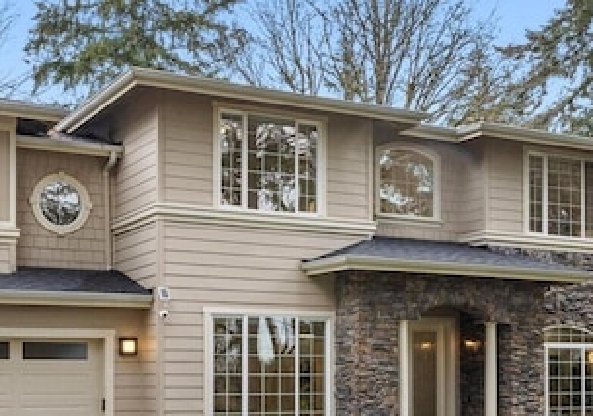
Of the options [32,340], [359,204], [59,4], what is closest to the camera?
[32,340]

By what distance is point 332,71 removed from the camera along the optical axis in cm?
2196

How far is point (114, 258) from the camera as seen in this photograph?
13.0 m

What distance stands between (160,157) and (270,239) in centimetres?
188

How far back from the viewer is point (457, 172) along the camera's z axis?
15257 mm

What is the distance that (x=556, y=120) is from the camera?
25.9 m

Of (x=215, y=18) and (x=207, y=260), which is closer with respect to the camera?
(x=207, y=260)

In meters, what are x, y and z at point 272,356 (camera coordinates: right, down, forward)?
(-0.32, 1.93, 12.39)

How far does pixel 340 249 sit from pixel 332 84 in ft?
30.6

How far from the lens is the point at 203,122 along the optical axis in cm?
1222

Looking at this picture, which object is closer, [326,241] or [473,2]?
[326,241]

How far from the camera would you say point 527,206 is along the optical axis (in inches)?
600

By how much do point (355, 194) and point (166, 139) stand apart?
117 inches

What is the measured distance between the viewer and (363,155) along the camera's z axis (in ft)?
44.4

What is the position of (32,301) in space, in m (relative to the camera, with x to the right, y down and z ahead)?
(-3.13, 1.11, 10.95)

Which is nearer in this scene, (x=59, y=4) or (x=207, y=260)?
(x=207, y=260)

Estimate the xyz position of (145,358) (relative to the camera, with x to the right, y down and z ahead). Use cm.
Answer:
(-193, 192, 1195)

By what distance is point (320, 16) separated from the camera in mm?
22151

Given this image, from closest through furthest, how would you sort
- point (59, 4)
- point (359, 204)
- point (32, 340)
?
point (32, 340)
point (359, 204)
point (59, 4)

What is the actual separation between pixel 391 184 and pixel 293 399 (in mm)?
4036

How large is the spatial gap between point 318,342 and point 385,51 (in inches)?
402

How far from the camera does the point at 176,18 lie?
22.2 m

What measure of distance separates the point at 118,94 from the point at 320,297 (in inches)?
150
